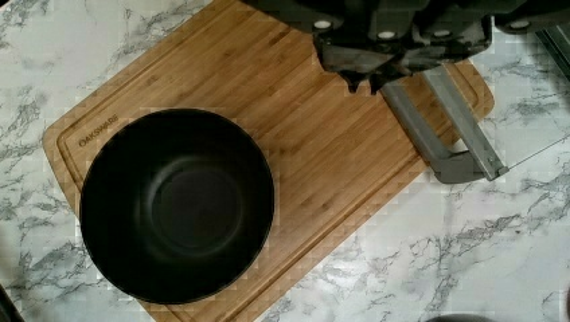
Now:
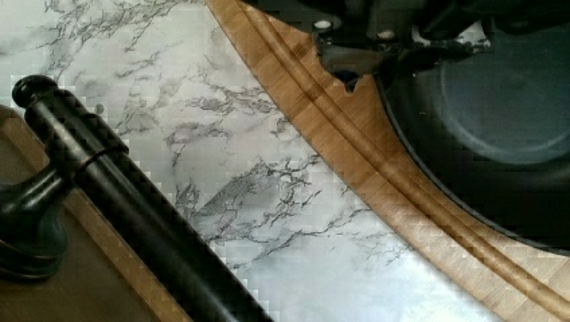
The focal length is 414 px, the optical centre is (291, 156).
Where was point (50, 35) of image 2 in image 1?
out of view
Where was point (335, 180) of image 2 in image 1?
hidden
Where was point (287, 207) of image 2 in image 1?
[79, 268]
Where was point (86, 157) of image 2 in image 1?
out of view
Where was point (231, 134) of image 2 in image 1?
[55, 225]
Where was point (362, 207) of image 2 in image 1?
hidden
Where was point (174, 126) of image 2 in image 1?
[24, 218]
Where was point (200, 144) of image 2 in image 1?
[37, 229]
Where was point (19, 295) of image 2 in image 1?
out of view
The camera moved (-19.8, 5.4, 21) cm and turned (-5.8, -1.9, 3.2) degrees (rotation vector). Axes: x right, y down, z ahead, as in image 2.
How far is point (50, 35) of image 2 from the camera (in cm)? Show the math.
Same point in image 1: out of view, so can't triangulate
Depth ≈ 26.8 cm
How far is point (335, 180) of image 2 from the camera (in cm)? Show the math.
Same point in image 1: hidden, so can't triangulate
Depth ≈ 23.8 cm
